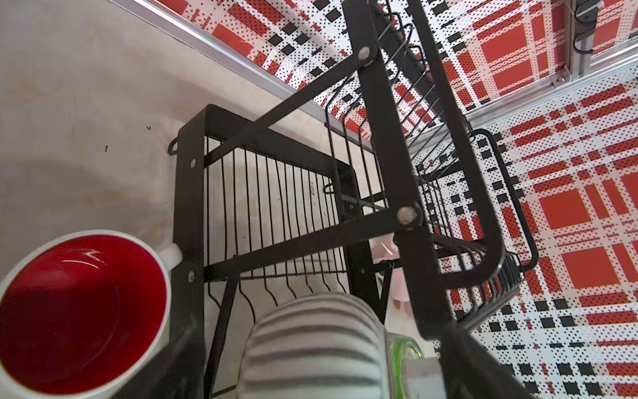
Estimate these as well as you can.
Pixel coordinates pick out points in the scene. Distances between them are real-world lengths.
I want to know how far the spot at (596, 40) is from the spot at (613, 1). Answer in a sentence.

From the spot at (596, 40) to the spot at (613, 1) it is 9.8 cm.

Can you tell me whether the spot at (346, 234) or the spot at (613, 1) is closer to the camera? Answer in a sentence.

The spot at (346, 234) and the spot at (613, 1) differ in depth, and the closer of them is the spot at (346, 234).

Depth estimate for the spot at (242, 378), please. Answer in a sentence.

The spot at (242, 378) has a depth from the camera of 15.8 cm.

please estimate depth for the spot at (264, 215)
Answer in a sentence.

The spot at (264, 215) sits 38.7 cm from the camera.

